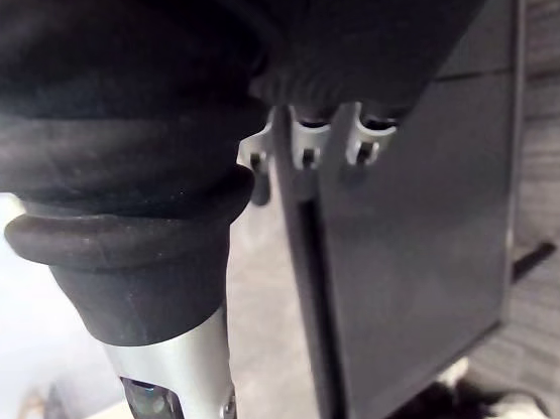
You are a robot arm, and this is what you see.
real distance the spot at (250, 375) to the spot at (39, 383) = 23.9 inches
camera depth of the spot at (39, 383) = 24.0 inches
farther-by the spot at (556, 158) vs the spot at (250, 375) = 10.2 inches
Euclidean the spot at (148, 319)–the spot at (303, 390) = 12.3 inches
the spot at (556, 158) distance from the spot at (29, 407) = 44.8 inches
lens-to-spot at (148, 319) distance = 2.4 inches
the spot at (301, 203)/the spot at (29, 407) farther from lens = the spot at (29, 407)
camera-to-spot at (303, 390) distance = 12.4 inches
